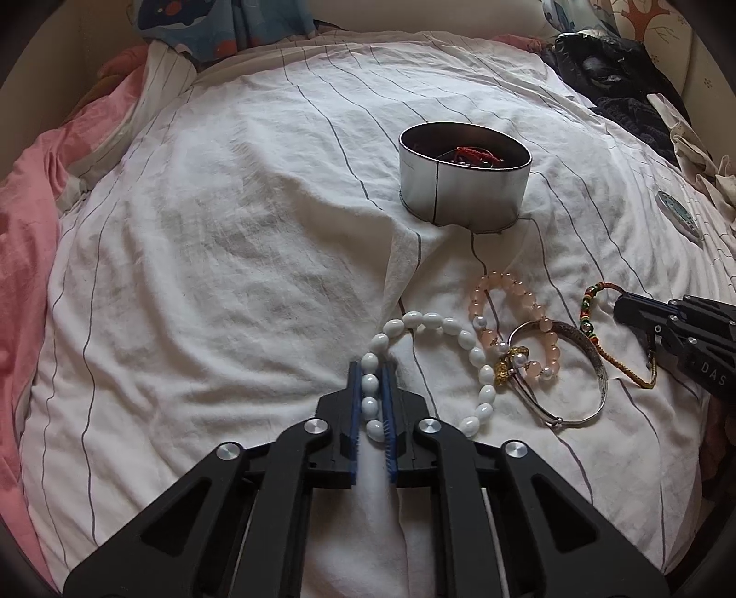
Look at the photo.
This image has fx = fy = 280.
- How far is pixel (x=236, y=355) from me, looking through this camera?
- Approx. 12.0 centimetres
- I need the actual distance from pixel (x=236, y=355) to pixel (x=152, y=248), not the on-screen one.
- Approx. 11.2 centimetres
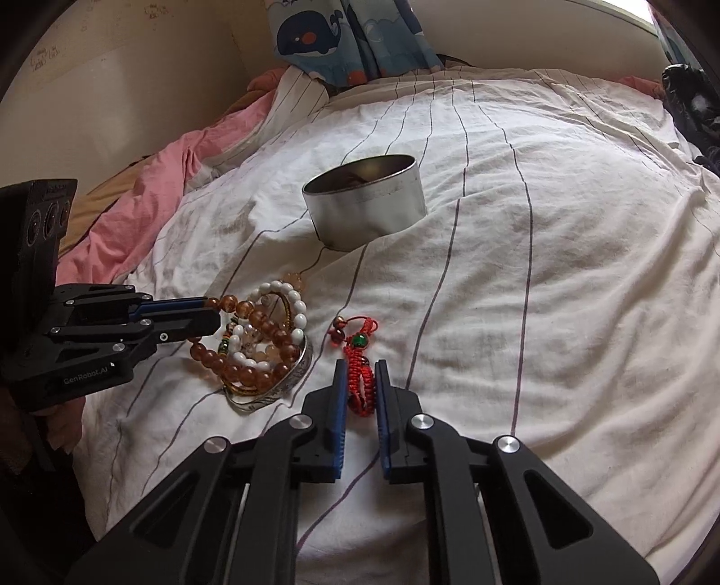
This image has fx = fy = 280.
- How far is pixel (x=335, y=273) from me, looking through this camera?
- Approx. 18.3 centimetres
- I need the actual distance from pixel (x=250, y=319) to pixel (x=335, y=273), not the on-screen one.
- Approx. 6.4 centimetres
